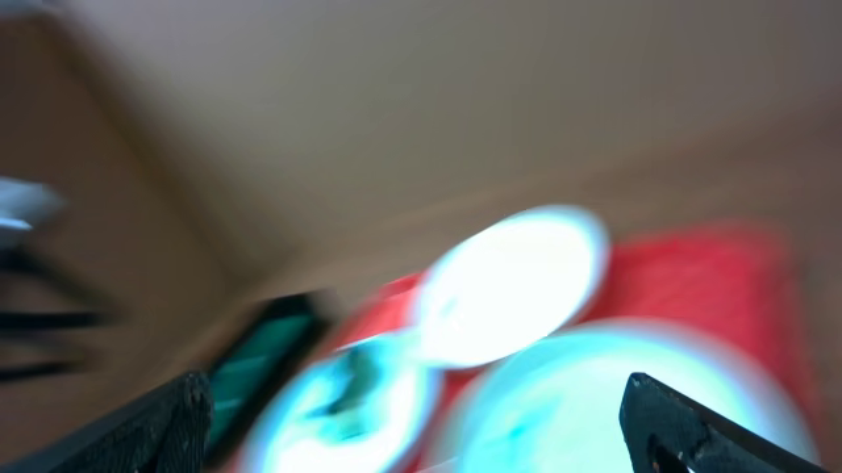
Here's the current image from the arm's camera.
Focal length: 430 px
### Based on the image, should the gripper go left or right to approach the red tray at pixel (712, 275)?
Right.

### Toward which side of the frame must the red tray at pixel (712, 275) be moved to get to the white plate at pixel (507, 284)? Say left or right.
Left.

